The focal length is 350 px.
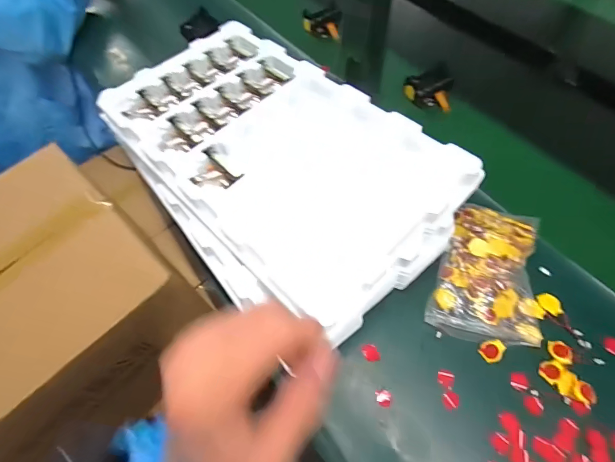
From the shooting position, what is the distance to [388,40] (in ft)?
2.61

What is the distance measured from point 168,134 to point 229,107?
0.276 ft

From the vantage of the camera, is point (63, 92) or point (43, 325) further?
point (63, 92)

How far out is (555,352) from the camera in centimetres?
36.8

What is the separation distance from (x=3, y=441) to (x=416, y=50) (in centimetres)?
94.8

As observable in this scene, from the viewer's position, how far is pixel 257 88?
0.47 m

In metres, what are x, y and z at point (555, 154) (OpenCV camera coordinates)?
(0.471, -0.146, 0.660)

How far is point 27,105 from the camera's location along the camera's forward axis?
2.764 feet

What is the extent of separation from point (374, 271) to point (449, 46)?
675 mm

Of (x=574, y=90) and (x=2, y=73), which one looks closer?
(x=574, y=90)

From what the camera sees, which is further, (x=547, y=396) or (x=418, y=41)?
(x=418, y=41)

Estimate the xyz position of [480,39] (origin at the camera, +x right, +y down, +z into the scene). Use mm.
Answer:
(368, -408, 739)

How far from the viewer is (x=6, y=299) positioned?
440 millimetres

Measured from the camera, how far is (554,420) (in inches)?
13.37

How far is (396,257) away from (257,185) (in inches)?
6.59

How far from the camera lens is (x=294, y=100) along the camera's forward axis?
44.6 cm

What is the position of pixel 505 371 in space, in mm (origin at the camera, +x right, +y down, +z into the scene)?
(208, 147, 367)

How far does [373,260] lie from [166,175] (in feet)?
0.84

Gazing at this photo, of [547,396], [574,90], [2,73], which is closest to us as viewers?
[547,396]

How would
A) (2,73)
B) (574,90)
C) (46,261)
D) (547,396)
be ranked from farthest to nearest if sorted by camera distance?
1. (2,73)
2. (574,90)
3. (46,261)
4. (547,396)

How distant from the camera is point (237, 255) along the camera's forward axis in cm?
36.7

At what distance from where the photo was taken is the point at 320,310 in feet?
1.04

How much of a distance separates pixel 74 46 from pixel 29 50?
3.21 inches
